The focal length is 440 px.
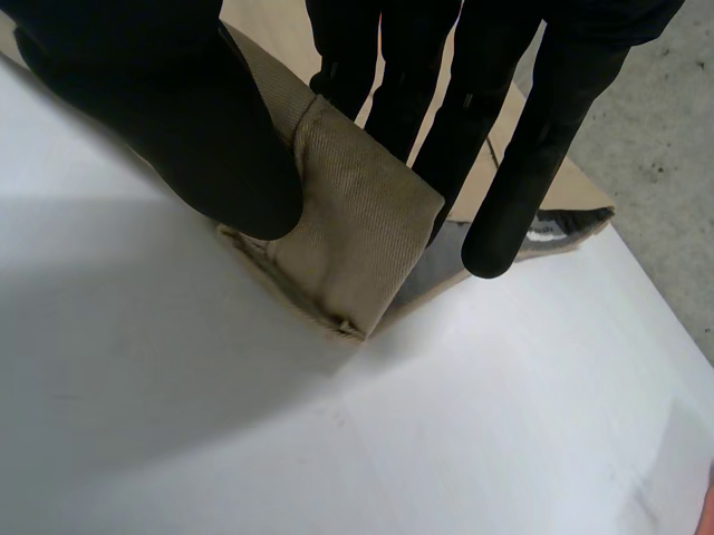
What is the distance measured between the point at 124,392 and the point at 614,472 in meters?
0.23

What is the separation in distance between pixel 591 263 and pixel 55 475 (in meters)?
0.41

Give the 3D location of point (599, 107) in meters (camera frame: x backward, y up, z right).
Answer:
(-0.559, 0.201, 0.316)

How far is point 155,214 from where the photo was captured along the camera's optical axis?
13.0cm

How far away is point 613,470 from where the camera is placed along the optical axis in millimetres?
218

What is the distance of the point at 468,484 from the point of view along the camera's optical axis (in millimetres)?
152

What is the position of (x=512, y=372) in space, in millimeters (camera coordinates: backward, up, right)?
(-206, -51, 75)

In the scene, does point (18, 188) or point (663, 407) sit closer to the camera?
point (18, 188)

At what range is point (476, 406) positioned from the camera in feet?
0.58

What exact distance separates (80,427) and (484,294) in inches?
7.38

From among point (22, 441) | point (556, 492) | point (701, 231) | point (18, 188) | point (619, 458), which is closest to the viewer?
point (22, 441)

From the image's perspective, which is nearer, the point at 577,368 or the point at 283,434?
the point at 283,434

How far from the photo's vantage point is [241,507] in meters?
0.10

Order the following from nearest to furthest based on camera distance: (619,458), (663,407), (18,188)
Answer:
(18,188) → (619,458) → (663,407)

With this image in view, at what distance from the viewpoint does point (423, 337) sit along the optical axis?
0.585 feet

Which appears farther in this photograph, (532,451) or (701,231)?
(701,231)

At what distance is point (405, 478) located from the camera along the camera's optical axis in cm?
13.6

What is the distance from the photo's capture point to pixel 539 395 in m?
0.21

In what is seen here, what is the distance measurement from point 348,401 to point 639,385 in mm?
266

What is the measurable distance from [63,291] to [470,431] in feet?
0.47

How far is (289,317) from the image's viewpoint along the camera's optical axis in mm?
141

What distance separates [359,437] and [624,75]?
0.60 meters

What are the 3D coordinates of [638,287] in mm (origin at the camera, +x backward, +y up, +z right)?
(-471, -25, 308)
